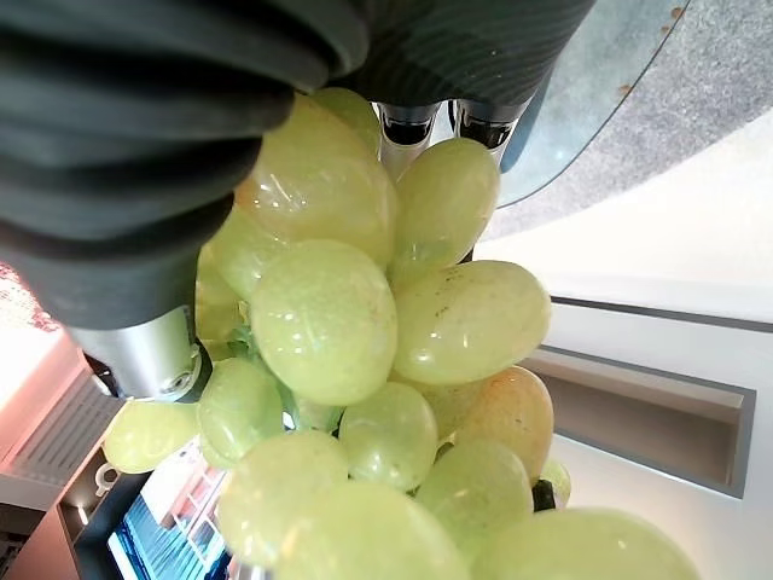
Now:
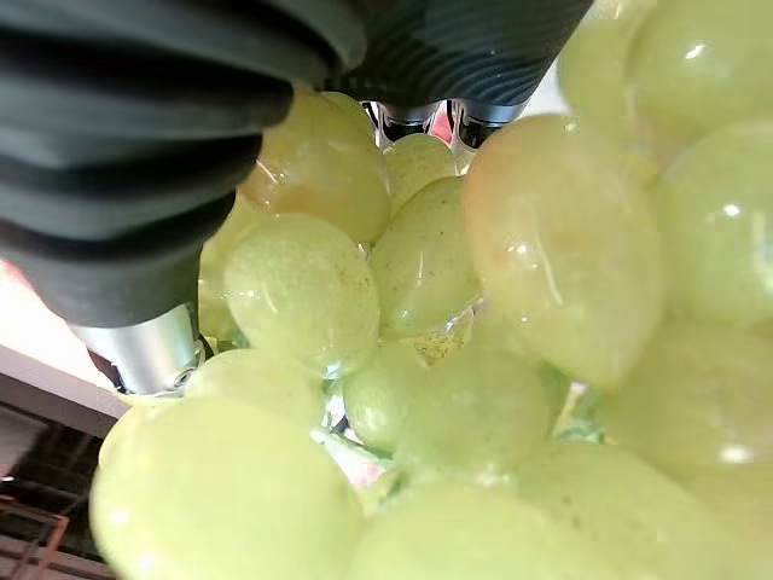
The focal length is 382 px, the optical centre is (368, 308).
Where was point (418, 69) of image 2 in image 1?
on the gripper
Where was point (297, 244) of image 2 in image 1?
moved
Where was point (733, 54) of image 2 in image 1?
out of view
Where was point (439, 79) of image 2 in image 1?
on the gripper
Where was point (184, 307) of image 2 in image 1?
on the gripper
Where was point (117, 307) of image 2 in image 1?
on the gripper
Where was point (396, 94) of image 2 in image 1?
on the gripper
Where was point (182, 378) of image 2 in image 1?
on the gripper
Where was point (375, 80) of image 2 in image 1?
on the gripper
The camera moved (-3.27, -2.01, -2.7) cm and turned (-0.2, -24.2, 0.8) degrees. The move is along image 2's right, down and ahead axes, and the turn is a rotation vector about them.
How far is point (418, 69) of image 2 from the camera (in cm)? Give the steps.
In image 1: it moves with the camera, so can't triangulate
Depth by eye ≈ 7.8 cm
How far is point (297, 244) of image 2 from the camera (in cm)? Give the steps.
In image 1: it moved, so can't triangulate
Depth by eye ≈ 6.2 cm
